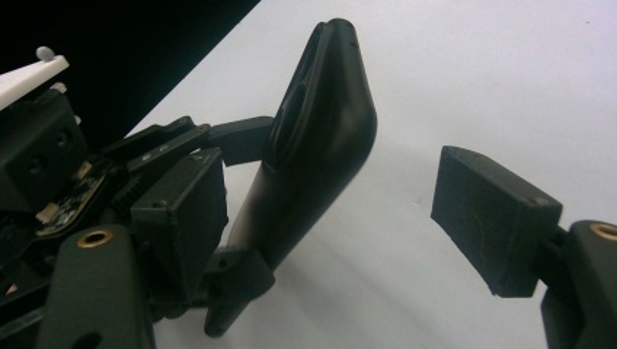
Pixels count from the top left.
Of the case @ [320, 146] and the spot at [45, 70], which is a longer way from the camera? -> spot at [45, 70]
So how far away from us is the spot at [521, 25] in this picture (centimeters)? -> 27.6
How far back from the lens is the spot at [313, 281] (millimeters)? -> 233
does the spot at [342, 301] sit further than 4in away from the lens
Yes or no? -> Yes
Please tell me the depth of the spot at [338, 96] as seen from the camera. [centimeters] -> 9.7
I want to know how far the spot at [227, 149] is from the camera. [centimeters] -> 17.5
